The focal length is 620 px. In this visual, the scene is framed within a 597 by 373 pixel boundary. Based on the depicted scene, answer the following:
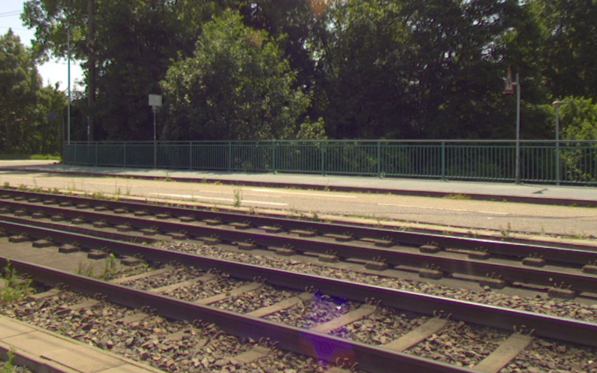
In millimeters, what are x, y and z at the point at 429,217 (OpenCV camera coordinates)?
(2360, 521, 11624)

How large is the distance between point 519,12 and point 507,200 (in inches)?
1011

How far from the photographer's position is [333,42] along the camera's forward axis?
143ft

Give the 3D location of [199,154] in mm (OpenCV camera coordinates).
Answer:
(-5412, -1720, 33473)

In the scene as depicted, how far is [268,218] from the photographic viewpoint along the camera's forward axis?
10569mm

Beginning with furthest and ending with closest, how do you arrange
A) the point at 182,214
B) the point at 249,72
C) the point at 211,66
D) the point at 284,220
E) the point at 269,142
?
the point at 211,66, the point at 249,72, the point at 269,142, the point at 182,214, the point at 284,220

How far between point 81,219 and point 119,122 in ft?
86.4

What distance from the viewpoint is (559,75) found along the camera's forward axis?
46.6 m

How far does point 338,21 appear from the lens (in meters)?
51.1

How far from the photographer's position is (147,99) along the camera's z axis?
111 ft

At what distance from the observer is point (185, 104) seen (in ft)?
97.1

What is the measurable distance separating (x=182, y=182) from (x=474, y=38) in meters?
22.2

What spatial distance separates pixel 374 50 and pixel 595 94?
19.2 m

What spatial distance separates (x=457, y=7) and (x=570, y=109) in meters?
11.0

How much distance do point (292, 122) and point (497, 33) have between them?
19986 millimetres

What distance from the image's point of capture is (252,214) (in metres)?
10.7

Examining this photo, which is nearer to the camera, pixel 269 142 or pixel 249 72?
pixel 269 142

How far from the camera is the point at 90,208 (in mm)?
12712

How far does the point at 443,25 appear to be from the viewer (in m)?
36.0

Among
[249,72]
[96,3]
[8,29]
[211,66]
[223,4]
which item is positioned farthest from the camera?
[8,29]

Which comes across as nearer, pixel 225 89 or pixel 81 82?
pixel 225 89

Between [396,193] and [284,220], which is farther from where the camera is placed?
[396,193]

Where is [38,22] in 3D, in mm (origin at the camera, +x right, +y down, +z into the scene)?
(-16875, -10312, 38490)
